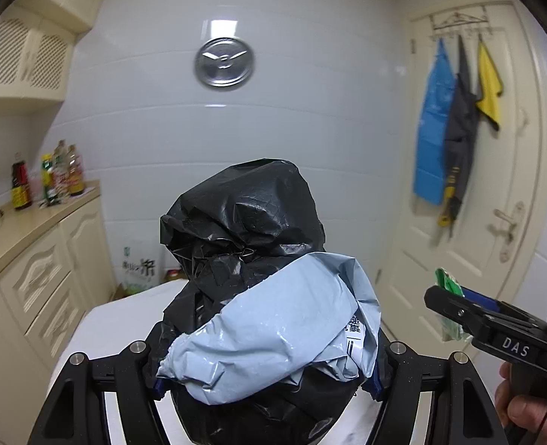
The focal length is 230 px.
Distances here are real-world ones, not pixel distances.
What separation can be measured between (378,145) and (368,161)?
8.4 cm

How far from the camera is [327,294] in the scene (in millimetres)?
73

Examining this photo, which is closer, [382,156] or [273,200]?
[273,200]

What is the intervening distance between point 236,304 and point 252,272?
0.078 ft

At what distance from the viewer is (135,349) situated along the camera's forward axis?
0.065 metres

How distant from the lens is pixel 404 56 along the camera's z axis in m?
0.734

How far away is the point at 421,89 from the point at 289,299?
1129 millimetres

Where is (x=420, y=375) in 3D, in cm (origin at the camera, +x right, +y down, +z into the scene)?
(4.8, 4.8, 5.2)

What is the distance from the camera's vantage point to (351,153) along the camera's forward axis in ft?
2.849

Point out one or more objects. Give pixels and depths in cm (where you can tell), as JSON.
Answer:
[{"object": "white table", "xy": [116, 326]}, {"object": "crumpled black trash bag", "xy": [244, 232], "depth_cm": 9.7}, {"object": "pale blue-grey mailer pouch", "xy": [274, 338], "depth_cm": 6.0}]

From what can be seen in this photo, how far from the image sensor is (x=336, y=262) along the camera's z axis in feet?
0.272

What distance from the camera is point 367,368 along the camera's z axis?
6.2cm

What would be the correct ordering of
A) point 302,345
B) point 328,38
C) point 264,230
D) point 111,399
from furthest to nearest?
point 328,38, point 111,399, point 264,230, point 302,345

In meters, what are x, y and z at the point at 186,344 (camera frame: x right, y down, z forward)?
(-0.026, 0.036, 0.059)

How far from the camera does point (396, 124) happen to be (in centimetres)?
82.2

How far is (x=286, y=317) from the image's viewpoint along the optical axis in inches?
2.53

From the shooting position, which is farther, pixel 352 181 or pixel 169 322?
pixel 352 181
